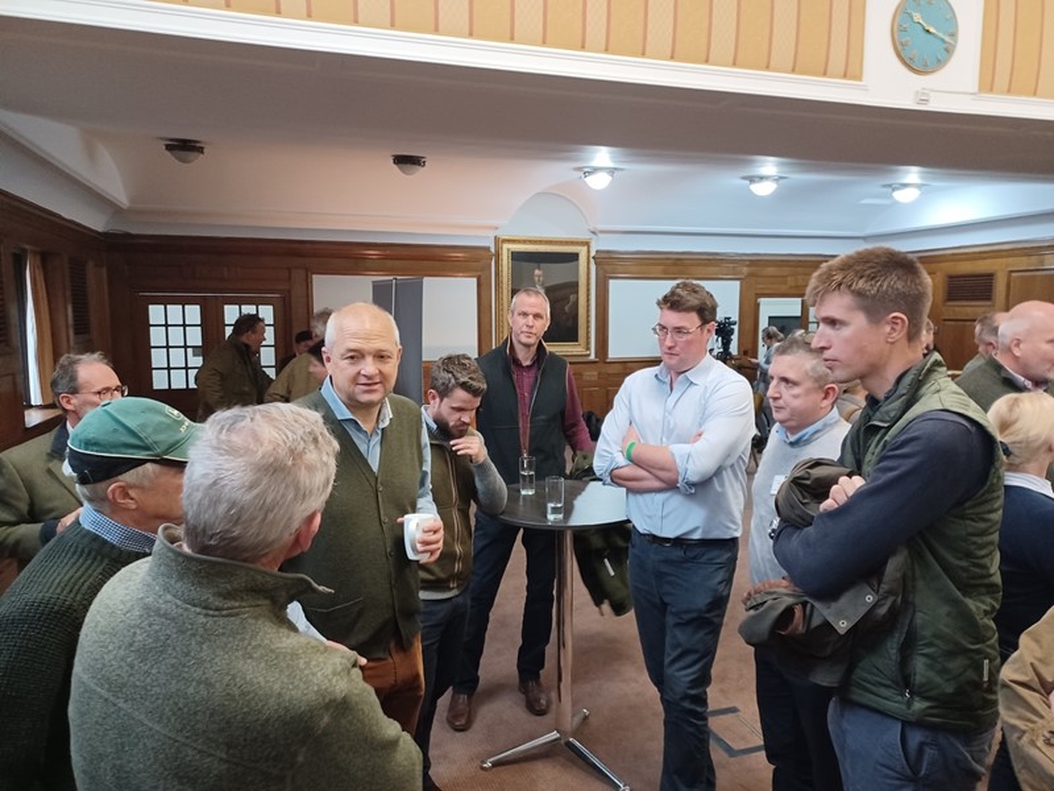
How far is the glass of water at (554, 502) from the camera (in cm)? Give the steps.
Edge pixels: (554, 476), (554, 522)
Real span ≈ 16.8 cm
Span in pixels = 522 - 476 = 46 px
Focal length ≈ 690 px
Depth = focal length * real span / span in pixels = 690 * 16.8 / 46 = 252.0 cm
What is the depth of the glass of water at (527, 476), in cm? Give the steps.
Edge pixels: (524, 452), (524, 495)
Real span ≈ 17.4 cm
Span in pixels = 495 - 452 = 43 px
Depth = focal length * real span / span in pixels = 690 * 17.4 / 43 = 279.2 cm
